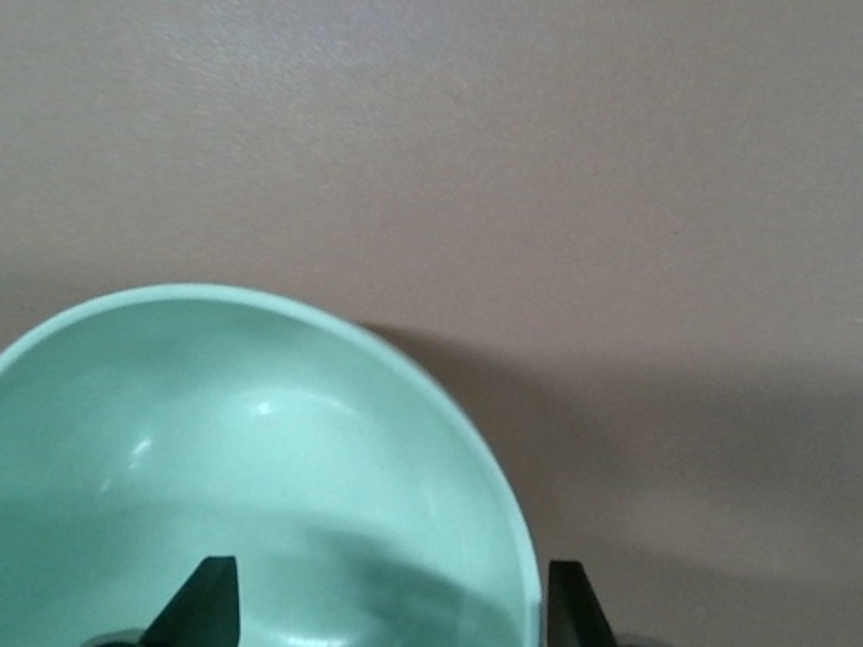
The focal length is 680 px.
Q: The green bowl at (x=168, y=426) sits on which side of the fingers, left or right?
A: Left.
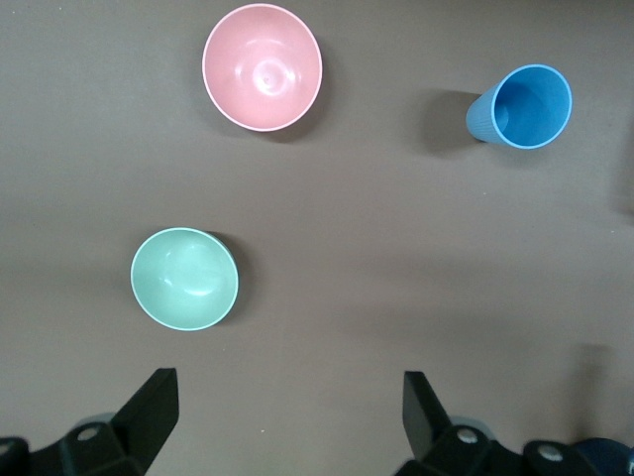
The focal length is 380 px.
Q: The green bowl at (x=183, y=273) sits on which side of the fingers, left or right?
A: Left.
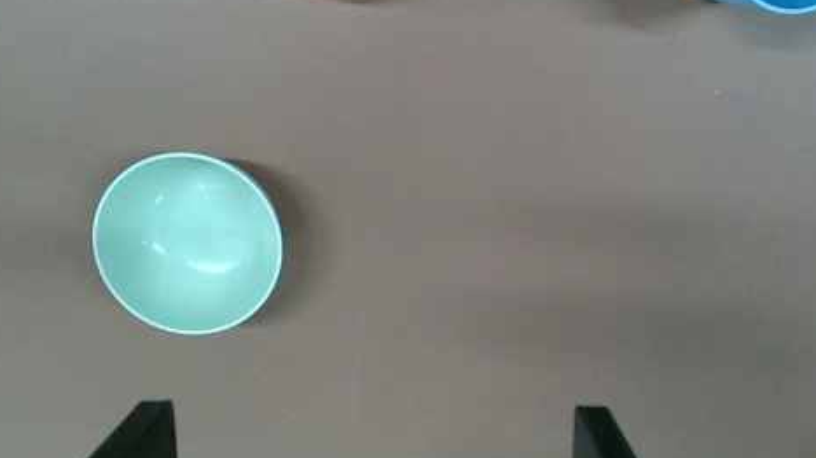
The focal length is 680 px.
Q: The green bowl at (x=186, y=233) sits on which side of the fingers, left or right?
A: Left.
